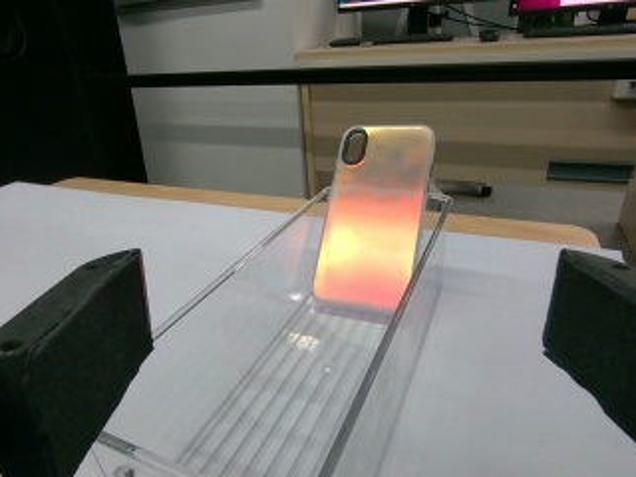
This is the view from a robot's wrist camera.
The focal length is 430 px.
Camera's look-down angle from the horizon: 25 degrees
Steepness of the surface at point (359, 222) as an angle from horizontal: 52 degrees
